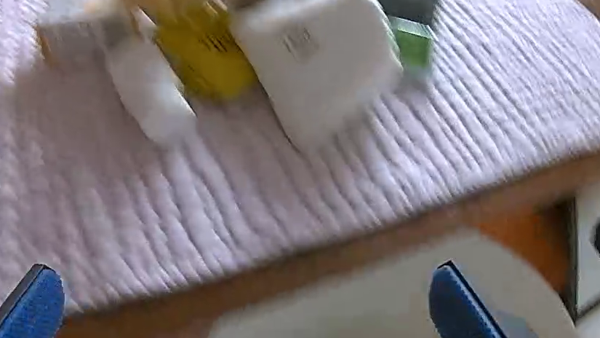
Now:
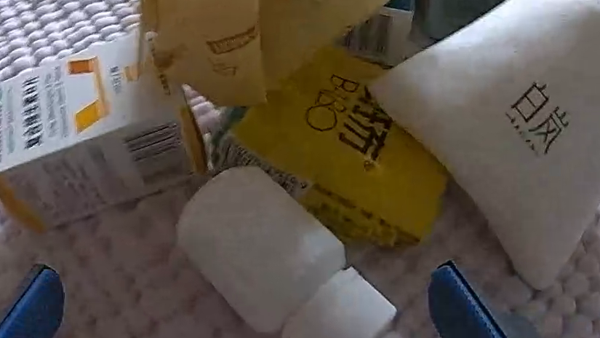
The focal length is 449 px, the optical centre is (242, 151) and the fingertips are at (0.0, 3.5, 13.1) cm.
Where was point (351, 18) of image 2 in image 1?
out of view
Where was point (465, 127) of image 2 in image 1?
[260, 43]
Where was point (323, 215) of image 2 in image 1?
[179, 73]
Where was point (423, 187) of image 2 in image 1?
[237, 72]
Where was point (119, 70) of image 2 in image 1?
out of view
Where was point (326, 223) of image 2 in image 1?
[184, 82]
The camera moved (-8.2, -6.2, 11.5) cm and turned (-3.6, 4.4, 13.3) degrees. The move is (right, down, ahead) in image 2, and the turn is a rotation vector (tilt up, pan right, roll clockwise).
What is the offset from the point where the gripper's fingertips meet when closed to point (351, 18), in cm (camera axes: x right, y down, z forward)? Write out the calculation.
In image 1: out of view, so can't triangulate
Depth ≈ 11.6 cm
Right of the camera ≈ 3.0 cm
Down from the camera ≈ -3.6 cm
Offset = (right, down, depth) - fingertips = (3.0, -3.6, 11.6) - (0.0, 3.5, 13.1) = (3.0, -7.1, -1.5) cm
If I closed now, would that point be between the fingertips? no
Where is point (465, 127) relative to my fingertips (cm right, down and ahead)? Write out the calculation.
In image 1: (260, 43)
Lens distortion: noticeable, but triangulation still works here
With the camera's turn undone = (260, 43) rotated by (3.6, -4.4, -13.3) degrees = (197, 15)
Shift in x = 197 - 465 = -268 px
Pixels from centre = 197 - 242 = -45 px
Depth = (focal length · move right - pixels from centre · move ahead) / shift = (449 · (-8.2) - (-45) · 11.5) / (-268) = (-3681.8 - (-517.5)) / (-268) = -3164.3 / (-268) = 11.8 cm
Right of the camera ≈ 6.4 cm
Down from the camera ≈ -0.7 cm
Offset = (right, down, depth) - fingertips = (6.4, -0.7, 11.8) - (0.0, 3.5, 13.1) = (6.4, -4.2, -1.3) cm
If I closed now, would that point be between the fingertips? no
